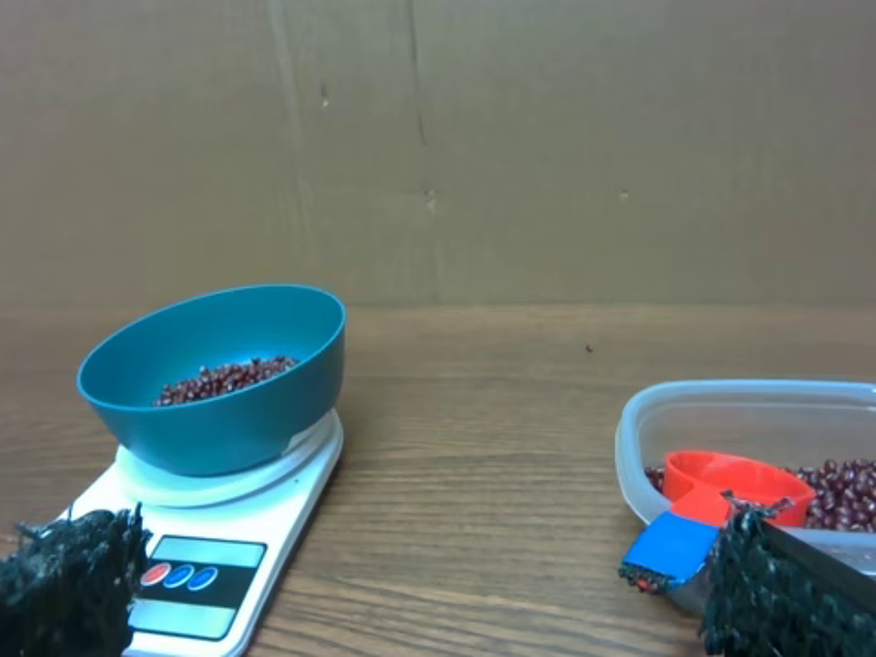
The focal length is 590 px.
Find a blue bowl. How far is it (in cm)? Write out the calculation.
Location: (212, 437)
Opposite edges: (105, 421), (344, 342)
Size in the image = √((344 − 105)² + (421 − 342)²) = 252 px
True size ≈ 13.9 cm
Distance from the camera = focal length × true size / size in the image = 590 × 13.9 / 252 = 32.5 cm
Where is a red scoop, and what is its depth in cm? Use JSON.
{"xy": [727, 468], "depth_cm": 29.8}
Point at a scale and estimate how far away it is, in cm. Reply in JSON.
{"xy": [225, 522], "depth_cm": 33.9}
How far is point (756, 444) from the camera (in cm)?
32.3
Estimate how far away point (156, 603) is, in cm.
29.8
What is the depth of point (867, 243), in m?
0.528
